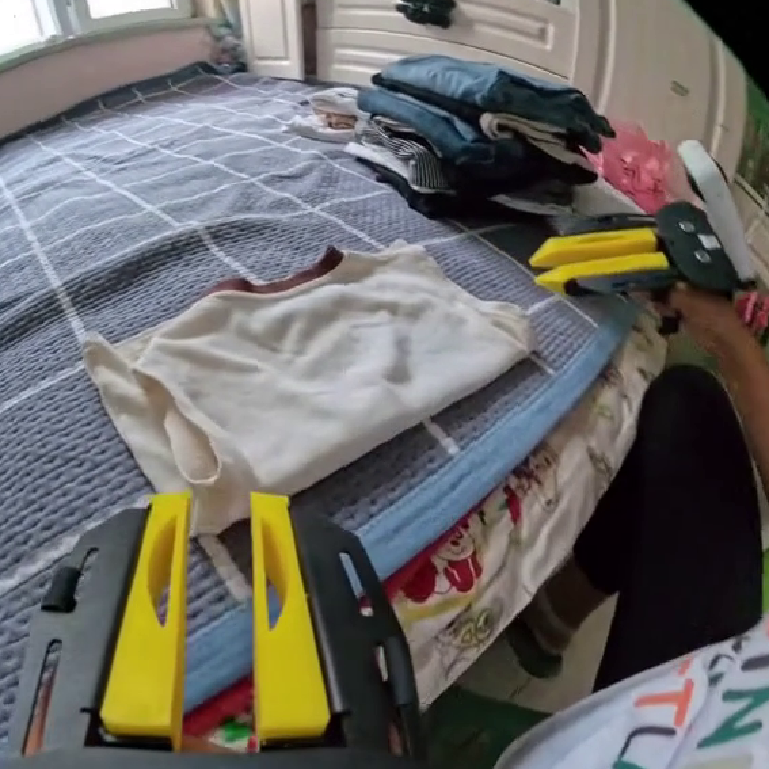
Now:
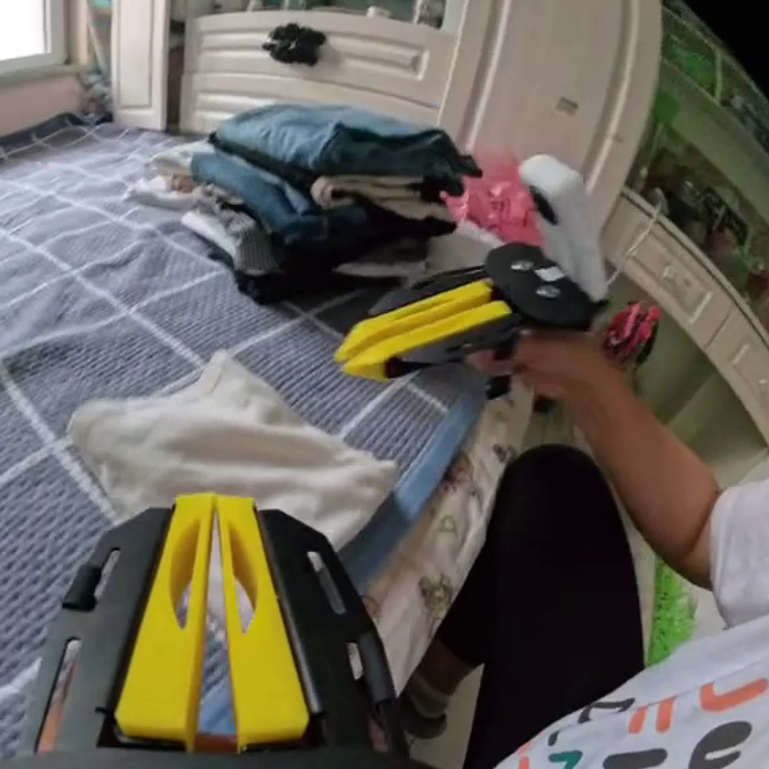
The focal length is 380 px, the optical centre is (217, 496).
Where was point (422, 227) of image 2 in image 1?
[569, 172]
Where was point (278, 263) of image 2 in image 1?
[448, 184]
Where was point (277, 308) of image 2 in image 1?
[444, 223]
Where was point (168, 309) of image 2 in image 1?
[350, 211]
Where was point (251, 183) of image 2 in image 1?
[421, 115]
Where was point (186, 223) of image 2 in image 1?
[350, 151]
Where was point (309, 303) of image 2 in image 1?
[472, 224]
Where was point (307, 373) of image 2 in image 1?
[480, 272]
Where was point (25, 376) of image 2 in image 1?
[226, 242]
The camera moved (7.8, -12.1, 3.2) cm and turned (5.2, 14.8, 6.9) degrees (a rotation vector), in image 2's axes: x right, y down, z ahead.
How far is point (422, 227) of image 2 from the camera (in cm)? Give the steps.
Same point in image 1: (569, 172)
Lens distortion: too large to triangulate
Depth ~ 37.3 cm
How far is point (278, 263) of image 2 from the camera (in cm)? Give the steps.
Same point in image 1: (448, 184)
Lens distortion: too large to triangulate
Depth ~ 40.8 cm
